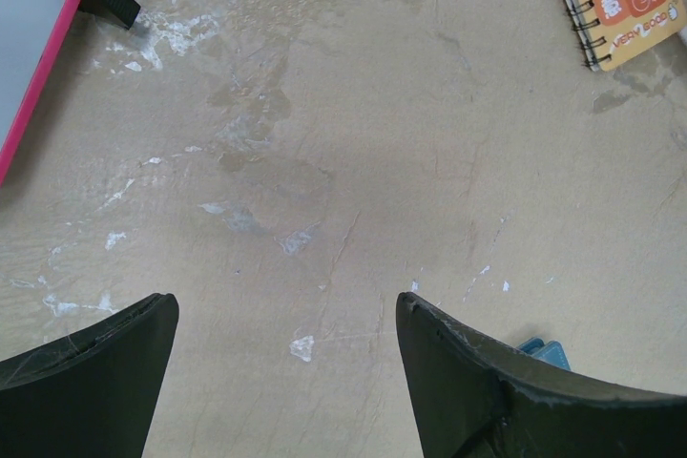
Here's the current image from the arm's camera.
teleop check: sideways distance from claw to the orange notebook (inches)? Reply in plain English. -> Relative to the jaws, the side-to-side position of the orange notebook is 8.7 in to the right.
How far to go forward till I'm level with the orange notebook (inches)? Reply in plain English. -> Along the gripper's pointing direction, the orange notebook lies ahead of the fingertips by 8.1 in.
